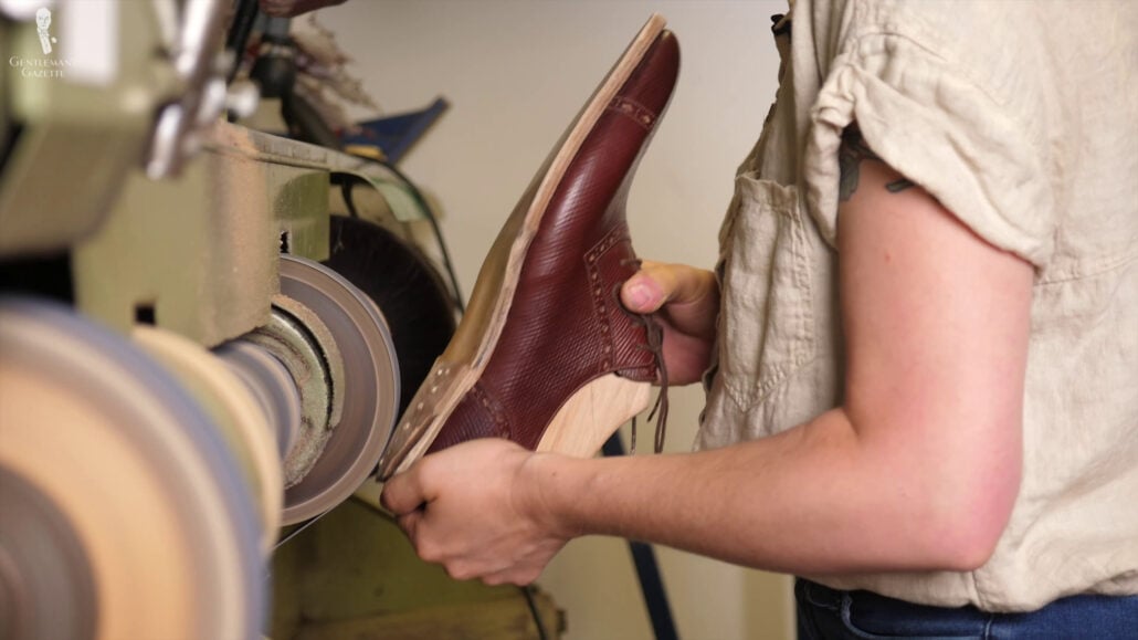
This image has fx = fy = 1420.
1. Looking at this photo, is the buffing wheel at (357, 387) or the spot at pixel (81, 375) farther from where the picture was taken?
That would be the buffing wheel at (357, 387).
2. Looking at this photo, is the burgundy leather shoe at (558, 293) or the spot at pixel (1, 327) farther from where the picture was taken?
That would be the burgundy leather shoe at (558, 293).
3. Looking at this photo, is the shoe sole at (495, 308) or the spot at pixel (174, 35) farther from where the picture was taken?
That would be the shoe sole at (495, 308).
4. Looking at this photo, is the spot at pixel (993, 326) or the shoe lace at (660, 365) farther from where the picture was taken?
That would be the shoe lace at (660, 365).
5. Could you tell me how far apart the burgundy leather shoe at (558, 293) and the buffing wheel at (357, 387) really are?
Looks like 13.1 centimeters.
